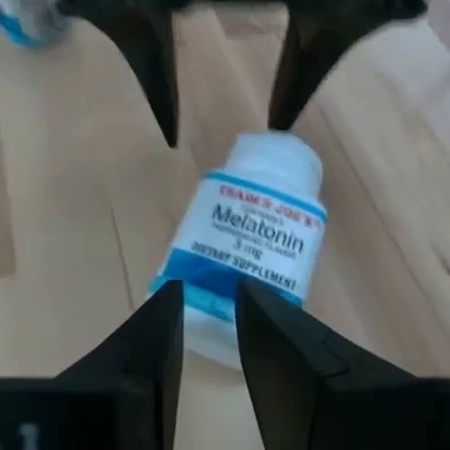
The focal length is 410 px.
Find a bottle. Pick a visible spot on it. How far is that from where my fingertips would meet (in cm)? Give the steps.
Where the fingertips would meet: pixel (213, 298), depth: about 10.9 cm
Bottle: pixel (249, 235), depth: about 13.3 cm
Forward = object depth - fingertip depth = 13.3 - 10.9 = 2.4 cm
Right of the fingertips: about 1.4 cm
Down from the fingertips: about -1.6 cm
Straight-line distance = sqrt(forward^2 + right^2 + down^2) = sqrt(2.4^2 + 1.4^2 + (-1.6)^2) = 3.2 cm
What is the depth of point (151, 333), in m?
0.073
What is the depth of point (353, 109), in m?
0.222
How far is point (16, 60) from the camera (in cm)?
22.3
